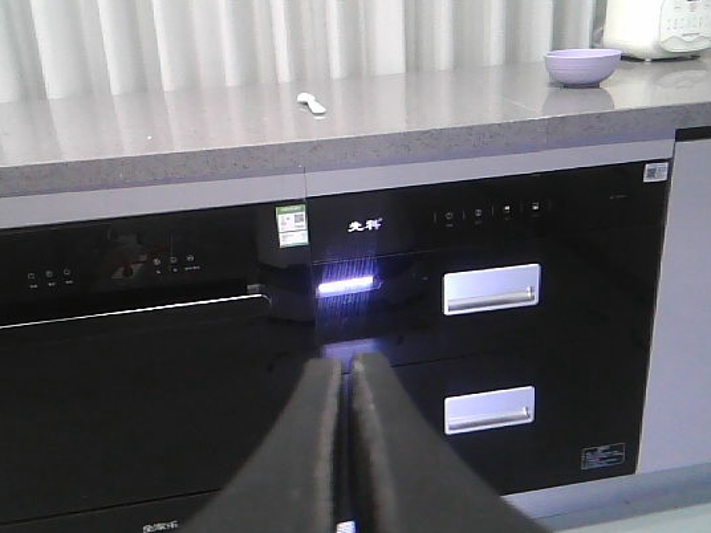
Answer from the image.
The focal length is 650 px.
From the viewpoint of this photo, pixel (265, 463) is 0.083 metres away.
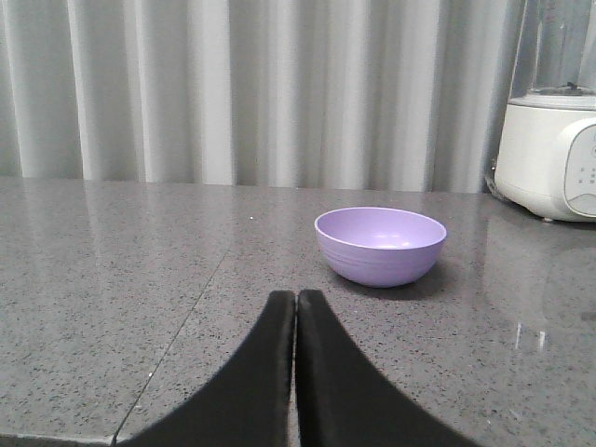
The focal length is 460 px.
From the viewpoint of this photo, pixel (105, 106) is 0.900 metres away.
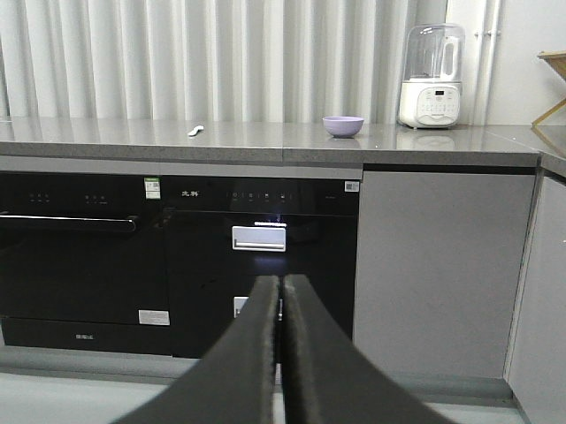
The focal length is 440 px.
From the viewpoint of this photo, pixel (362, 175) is 1.249 metres away.
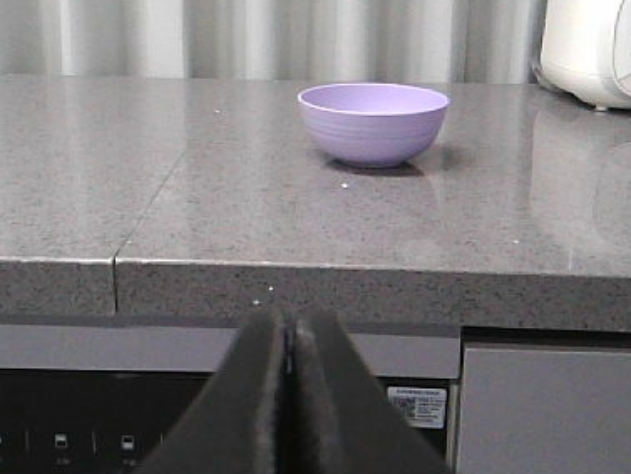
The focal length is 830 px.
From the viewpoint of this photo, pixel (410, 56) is 1.150 metres away.
